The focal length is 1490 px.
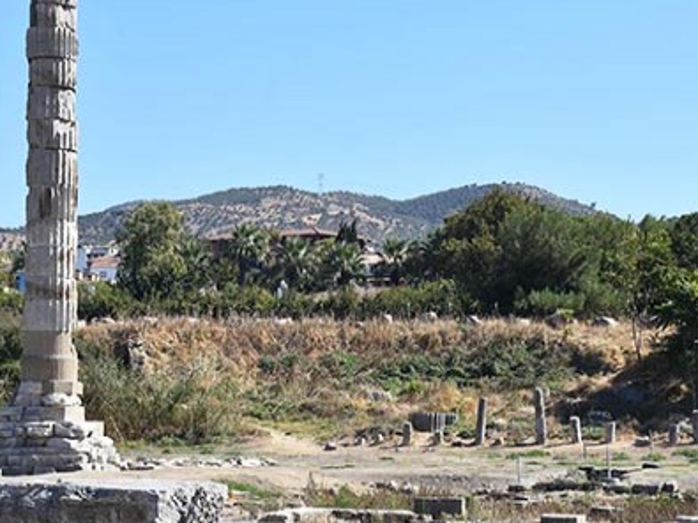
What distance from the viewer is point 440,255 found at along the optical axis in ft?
231

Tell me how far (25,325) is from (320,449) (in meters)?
8.94

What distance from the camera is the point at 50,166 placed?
26.1 meters

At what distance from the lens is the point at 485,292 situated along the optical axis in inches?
2180

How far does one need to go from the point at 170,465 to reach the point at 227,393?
412 inches

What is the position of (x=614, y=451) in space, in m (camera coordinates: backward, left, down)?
(-30.22, -5.37, 3.85)

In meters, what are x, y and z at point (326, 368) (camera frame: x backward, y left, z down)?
(-43.62, 0.67, 3.13)

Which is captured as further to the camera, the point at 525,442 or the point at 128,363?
the point at 128,363

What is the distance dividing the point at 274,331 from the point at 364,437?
1198 centimetres

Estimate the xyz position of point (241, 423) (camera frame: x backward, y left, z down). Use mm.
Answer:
(-34562, 2504, 3756)

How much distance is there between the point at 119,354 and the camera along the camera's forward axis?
4149 centimetres

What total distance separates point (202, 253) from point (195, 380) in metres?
44.7

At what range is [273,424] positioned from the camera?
120 feet

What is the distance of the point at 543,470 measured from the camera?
25.7m

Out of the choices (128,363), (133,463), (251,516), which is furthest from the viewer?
(128,363)

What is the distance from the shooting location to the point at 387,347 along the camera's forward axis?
45.6 metres

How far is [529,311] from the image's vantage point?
51.9 meters

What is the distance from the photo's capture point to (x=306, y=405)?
129 feet

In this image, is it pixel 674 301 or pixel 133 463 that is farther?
pixel 674 301

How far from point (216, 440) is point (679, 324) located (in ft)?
40.1

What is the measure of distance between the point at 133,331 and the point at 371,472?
19740 millimetres

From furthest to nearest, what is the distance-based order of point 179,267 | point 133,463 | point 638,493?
point 179,267
point 133,463
point 638,493

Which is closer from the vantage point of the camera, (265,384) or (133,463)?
(133,463)
